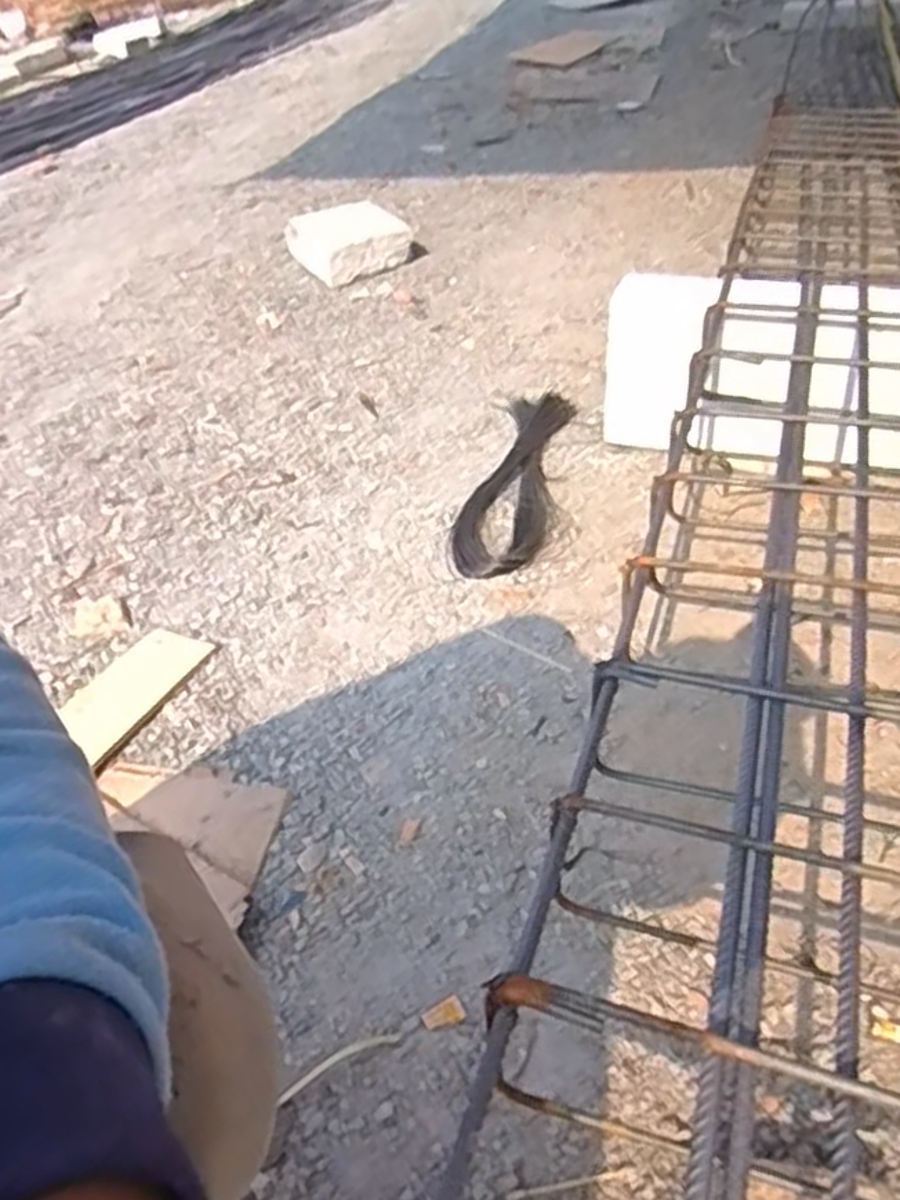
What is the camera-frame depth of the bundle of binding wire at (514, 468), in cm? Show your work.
Edges: (561, 394), (473, 579)
Physical span across the view ≈ 26.5 cm
Apparent span = √((561 - 473)² + (579 - 394)²) = 205 px
Focal length ≈ 930 px
Distance = focal length · physical span / apparent span = 930 · 26.5 / 205 = 120.2 cm
